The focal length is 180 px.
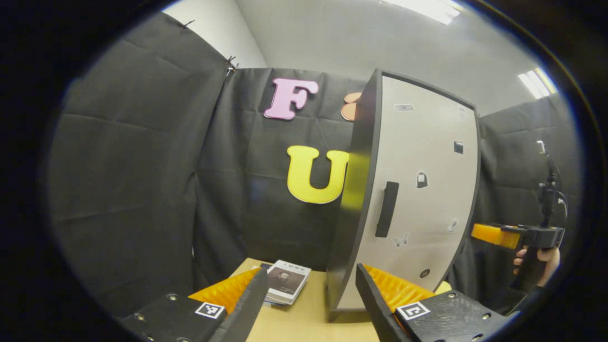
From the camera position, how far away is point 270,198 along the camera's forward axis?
0.935 metres

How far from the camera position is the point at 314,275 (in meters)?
0.837

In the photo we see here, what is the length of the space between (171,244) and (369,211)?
2.991 ft

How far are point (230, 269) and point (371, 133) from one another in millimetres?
1088

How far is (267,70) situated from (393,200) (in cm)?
122.2

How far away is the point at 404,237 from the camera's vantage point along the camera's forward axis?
391mm

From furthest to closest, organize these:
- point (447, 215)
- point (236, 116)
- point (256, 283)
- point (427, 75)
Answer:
point (427, 75) > point (236, 116) > point (447, 215) > point (256, 283)

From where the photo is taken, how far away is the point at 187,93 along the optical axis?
0.734 m

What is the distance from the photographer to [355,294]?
0.401 meters

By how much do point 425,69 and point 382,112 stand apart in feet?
7.835

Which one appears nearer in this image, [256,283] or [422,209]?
[256,283]

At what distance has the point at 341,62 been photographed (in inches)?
85.14

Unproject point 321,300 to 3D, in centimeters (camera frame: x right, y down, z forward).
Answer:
(7.2, 65.6, 59.8)

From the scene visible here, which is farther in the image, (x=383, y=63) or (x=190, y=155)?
(x=383, y=63)

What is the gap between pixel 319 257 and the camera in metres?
0.906

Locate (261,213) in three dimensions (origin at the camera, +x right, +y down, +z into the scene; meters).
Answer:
(-0.235, 0.257, 0.925)

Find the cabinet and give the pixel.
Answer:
(355, 204)

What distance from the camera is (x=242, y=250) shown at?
91.0 cm
